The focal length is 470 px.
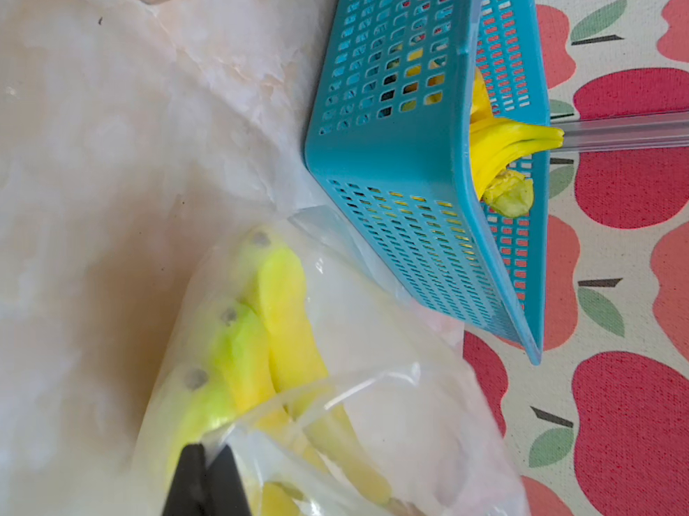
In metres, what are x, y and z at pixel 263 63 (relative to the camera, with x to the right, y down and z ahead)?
(-0.047, -0.108, 0.267)

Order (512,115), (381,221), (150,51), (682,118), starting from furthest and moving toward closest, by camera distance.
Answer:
(682,118)
(512,115)
(381,221)
(150,51)

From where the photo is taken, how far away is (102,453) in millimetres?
176

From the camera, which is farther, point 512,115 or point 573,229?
point 573,229

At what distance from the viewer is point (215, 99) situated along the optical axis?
8.98 inches

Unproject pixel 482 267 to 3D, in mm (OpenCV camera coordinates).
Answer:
(83, 3, 345)

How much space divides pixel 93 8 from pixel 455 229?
0.738 feet

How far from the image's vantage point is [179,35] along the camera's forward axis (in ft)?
0.66

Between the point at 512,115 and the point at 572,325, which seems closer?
the point at 512,115

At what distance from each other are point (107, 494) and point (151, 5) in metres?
0.19

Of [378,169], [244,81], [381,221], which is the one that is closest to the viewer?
[244,81]

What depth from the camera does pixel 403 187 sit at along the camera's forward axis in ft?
0.90

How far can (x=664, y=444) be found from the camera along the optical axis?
71.1 cm

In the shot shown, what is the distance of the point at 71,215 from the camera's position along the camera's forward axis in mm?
154

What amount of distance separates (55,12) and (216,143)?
10.2 centimetres

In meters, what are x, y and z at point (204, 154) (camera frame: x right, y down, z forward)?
(-0.069, -0.048, 0.222)

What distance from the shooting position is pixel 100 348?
0.562ft

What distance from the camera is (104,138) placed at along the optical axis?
0.542 feet

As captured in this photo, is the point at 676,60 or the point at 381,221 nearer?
the point at 381,221

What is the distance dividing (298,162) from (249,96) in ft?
0.21

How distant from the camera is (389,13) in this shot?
0.30m

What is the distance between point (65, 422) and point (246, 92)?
0.588ft

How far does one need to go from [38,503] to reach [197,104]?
0.17 m
